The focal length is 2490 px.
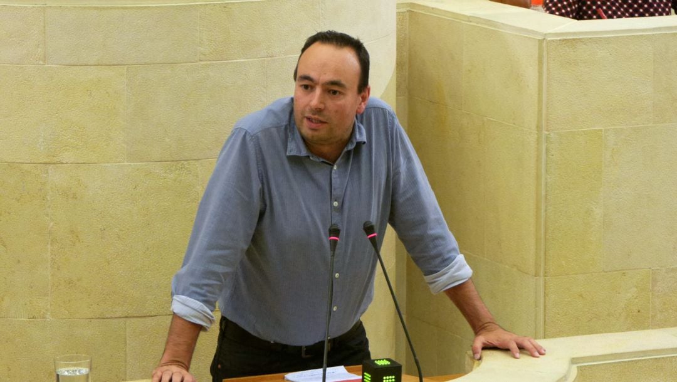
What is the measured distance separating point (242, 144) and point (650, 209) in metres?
4.56

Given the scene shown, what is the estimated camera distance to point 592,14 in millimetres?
13289

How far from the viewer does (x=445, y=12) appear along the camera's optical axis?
1369 cm

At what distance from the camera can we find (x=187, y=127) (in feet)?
38.9

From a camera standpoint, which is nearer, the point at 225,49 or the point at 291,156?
the point at 291,156

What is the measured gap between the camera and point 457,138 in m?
13.7

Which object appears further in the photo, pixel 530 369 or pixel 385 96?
pixel 385 96

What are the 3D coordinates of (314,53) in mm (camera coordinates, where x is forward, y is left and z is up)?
(8469, 80, 467)

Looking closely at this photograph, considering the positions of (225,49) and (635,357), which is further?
(225,49)

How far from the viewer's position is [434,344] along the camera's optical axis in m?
14.6

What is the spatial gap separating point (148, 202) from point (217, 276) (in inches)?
150

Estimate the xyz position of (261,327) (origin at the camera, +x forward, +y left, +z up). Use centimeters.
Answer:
(901, 28, -49)

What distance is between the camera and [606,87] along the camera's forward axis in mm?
12195

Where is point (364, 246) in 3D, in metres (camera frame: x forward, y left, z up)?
(8.96, -0.09, -0.20)

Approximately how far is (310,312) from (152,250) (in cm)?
318

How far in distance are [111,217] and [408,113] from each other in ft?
10.5

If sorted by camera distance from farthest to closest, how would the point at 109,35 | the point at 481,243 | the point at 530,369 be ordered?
the point at 481,243, the point at 109,35, the point at 530,369

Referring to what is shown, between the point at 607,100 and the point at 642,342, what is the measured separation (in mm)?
4100

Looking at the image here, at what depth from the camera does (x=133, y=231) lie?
12.0 m

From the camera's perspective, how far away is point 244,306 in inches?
356

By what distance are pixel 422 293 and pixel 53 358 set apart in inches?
126

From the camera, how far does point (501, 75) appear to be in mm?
12750

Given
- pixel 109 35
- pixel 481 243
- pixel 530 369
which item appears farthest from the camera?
pixel 481 243
